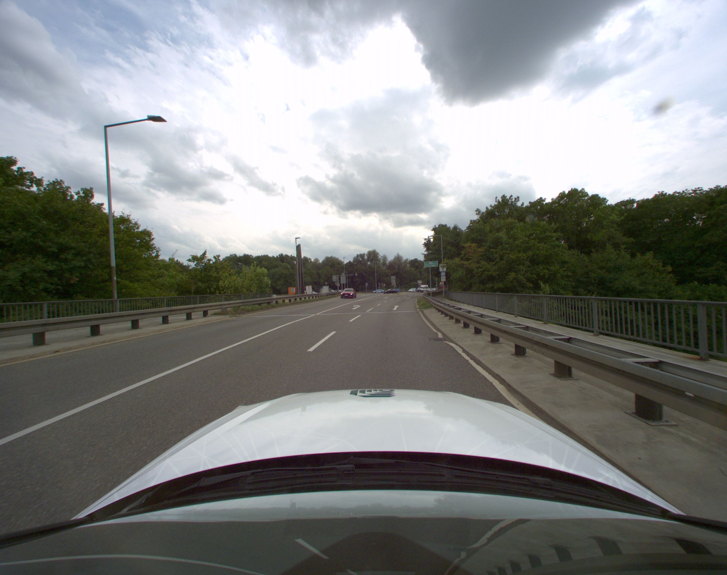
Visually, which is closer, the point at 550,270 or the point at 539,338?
the point at 539,338

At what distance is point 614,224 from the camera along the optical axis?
124 feet

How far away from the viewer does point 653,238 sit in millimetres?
40982

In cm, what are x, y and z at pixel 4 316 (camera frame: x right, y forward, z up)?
(-1352, 1010, -111)

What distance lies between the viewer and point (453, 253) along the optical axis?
34.3 meters

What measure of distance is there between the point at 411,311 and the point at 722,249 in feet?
147

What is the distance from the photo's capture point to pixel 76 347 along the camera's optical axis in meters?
6.82

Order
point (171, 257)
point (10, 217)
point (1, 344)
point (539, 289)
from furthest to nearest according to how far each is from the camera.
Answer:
point (539, 289)
point (171, 257)
point (10, 217)
point (1, 344)

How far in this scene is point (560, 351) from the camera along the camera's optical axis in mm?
3819

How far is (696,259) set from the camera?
36.2 m

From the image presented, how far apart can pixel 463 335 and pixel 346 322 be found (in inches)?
216

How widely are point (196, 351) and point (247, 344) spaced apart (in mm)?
1153

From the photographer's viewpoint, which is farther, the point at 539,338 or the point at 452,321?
the point at 452,321

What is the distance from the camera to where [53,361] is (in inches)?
223

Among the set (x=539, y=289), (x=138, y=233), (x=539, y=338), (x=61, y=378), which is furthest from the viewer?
(x=539, y=289)

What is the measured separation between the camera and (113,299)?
1376 cm

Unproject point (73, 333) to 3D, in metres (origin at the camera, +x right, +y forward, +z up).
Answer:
(-9.38, 8.64, -1.51)

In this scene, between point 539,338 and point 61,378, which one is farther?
point 61,378

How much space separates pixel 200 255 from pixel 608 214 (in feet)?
167

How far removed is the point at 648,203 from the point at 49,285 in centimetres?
6538

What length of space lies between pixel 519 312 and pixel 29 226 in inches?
789

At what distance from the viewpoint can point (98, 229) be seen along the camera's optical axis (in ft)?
45.9

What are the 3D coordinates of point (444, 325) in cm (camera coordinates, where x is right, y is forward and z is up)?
(293, 1053, -150)
